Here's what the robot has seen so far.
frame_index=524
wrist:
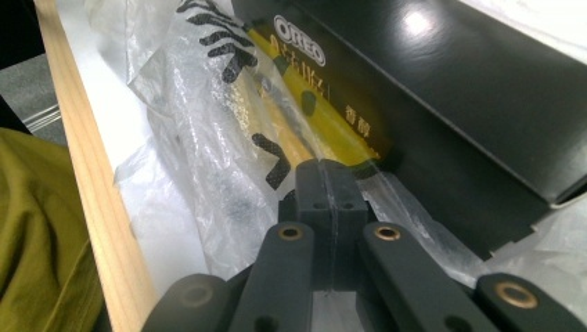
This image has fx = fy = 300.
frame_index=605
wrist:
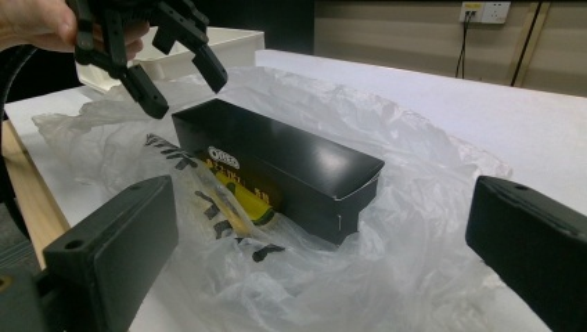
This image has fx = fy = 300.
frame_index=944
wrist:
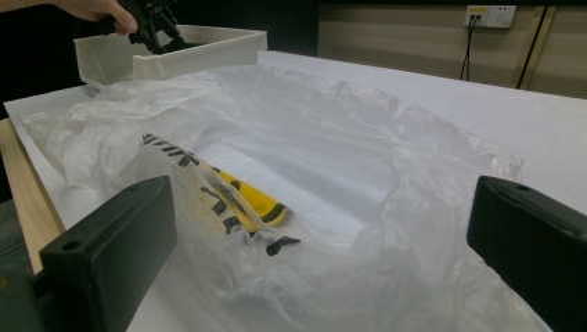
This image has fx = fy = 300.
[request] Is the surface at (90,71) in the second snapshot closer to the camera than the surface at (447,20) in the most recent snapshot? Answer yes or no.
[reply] Yes.
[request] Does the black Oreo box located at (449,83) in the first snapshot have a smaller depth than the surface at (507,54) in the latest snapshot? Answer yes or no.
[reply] Yes.
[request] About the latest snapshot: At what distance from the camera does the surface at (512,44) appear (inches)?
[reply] 48.3 inches.
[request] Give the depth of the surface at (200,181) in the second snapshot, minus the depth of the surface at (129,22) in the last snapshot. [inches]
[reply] -11.0 inches.
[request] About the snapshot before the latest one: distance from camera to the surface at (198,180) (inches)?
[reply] 7.4 inches.
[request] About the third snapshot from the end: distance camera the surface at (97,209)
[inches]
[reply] 6.1 inches.
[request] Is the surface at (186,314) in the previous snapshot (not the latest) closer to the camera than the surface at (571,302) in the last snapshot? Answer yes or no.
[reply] No.
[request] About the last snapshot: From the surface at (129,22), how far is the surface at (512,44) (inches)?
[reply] 55.7 inches.
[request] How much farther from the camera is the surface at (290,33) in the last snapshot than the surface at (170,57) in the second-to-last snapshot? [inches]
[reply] 40.8 inches.
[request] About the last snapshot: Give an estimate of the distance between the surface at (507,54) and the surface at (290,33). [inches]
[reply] 36.9 inches.
